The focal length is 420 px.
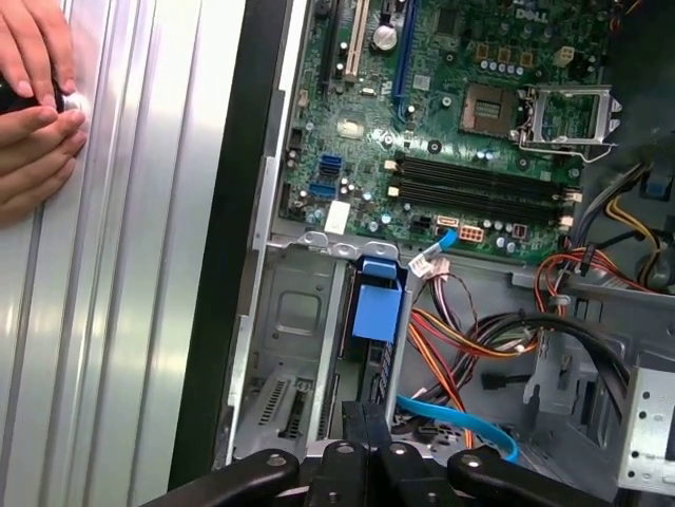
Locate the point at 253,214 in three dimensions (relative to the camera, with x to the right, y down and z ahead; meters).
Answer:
(-0.039, -0.021, 0.196)

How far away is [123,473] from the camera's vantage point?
37.5 cm

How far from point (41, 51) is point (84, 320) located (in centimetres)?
22.5

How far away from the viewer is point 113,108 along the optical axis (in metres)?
0.37

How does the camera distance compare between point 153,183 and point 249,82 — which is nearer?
point 249,82

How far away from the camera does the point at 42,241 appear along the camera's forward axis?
369 mm

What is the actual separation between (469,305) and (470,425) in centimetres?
13.7

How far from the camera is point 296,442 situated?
24.5cm

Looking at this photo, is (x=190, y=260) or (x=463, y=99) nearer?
(x=463, y=99)

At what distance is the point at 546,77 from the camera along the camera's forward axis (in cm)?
34.5

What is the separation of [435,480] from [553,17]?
1.274ft

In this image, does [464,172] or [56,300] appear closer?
[464,172]

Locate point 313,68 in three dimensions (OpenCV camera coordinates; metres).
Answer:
(-0.020, -0.159, 0.347)

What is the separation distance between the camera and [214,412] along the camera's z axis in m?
0.20

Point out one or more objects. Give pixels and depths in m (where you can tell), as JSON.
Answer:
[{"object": "orange wires", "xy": [480, 349]}, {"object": "metal drive cage", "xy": [296, 318], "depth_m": 0.366}]

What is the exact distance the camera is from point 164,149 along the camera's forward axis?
36.7cm

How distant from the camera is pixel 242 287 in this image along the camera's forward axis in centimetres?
19.5

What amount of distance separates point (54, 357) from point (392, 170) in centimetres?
34.1
